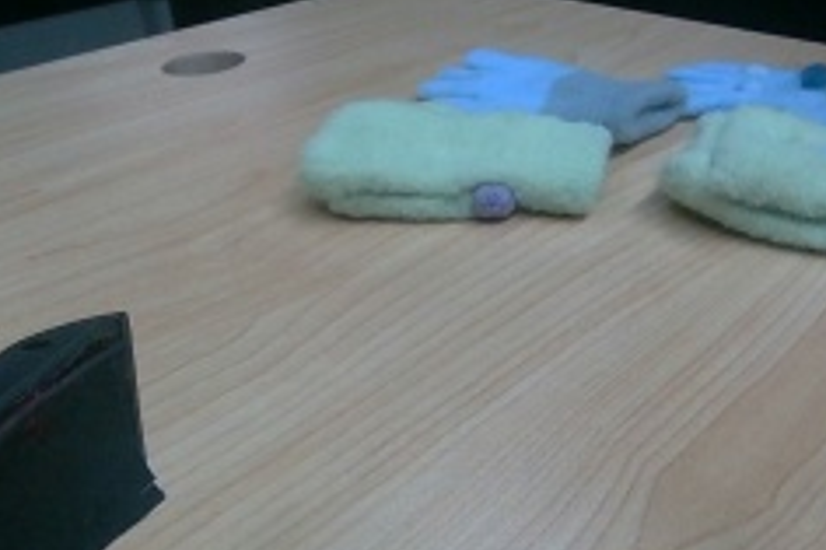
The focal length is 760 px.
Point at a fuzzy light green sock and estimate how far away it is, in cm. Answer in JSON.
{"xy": [400, 159], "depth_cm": 27.7}
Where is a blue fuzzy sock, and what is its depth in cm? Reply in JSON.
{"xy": [498, 82], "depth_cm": 37.3}
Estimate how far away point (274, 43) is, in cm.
49.0
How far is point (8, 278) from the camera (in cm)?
25.8
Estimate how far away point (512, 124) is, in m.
0.30
